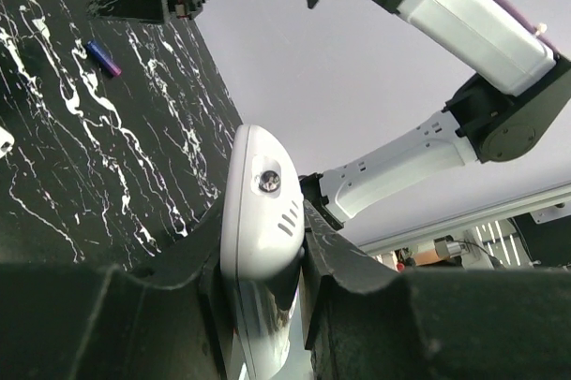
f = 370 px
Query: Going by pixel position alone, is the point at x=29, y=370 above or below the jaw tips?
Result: below
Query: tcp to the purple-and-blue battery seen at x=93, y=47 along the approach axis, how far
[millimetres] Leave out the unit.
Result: 253
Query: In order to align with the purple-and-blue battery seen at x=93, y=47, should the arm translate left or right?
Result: left
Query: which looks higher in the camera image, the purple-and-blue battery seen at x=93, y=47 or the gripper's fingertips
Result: the purple-and-blue battery seen at x=93, y=47
